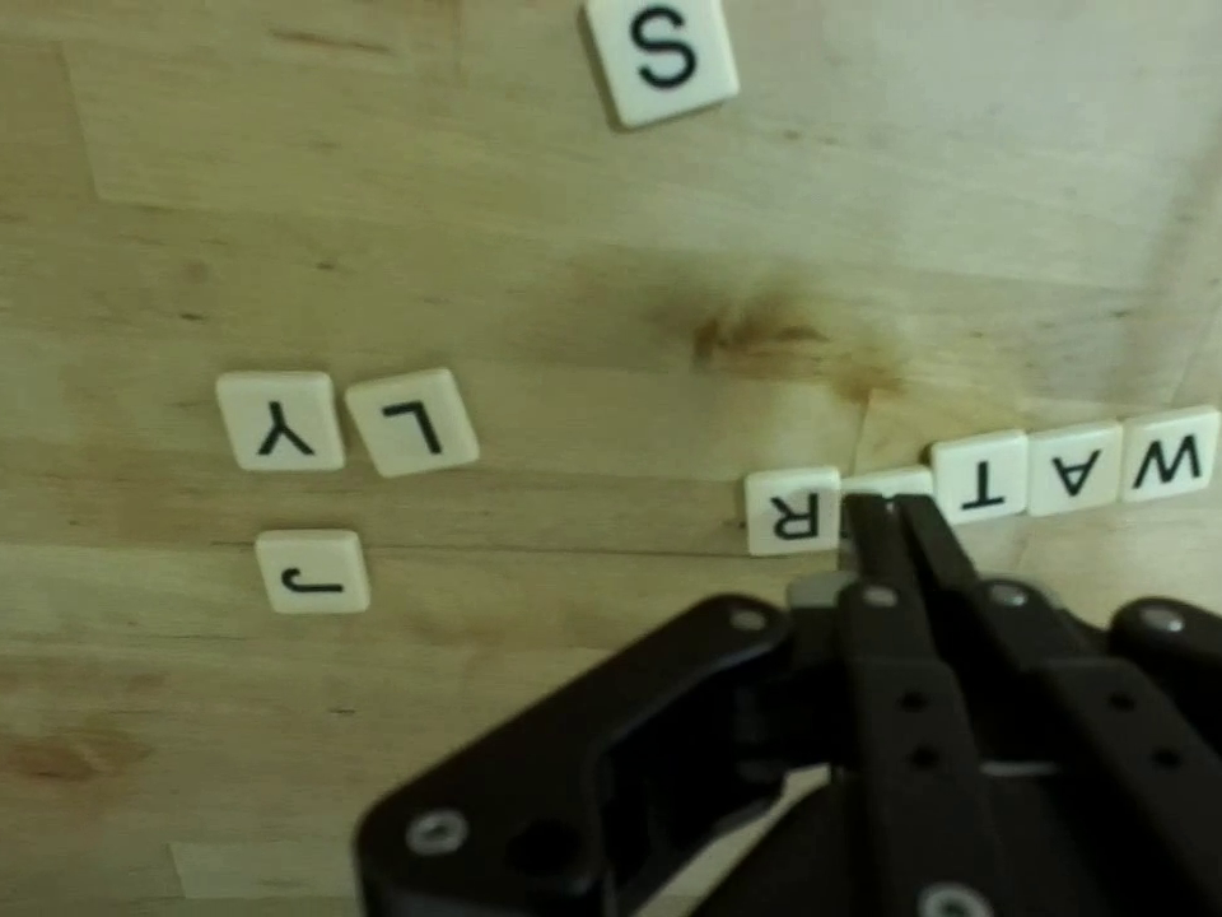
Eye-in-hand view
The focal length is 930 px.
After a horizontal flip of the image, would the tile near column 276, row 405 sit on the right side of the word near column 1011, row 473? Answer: yes
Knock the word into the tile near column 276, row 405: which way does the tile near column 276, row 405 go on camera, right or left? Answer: left
